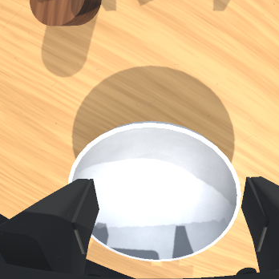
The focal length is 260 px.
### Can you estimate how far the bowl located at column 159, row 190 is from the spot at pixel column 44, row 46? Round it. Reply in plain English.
Looks like 16cm.

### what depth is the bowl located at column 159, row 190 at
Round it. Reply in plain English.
It's 23cm away.

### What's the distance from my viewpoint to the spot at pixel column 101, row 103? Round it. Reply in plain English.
21cm, roughly.

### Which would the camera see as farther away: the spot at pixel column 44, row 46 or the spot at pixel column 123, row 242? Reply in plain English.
The spot at pixel column 123, row 242 lies farther out.

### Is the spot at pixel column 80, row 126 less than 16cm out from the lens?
No.

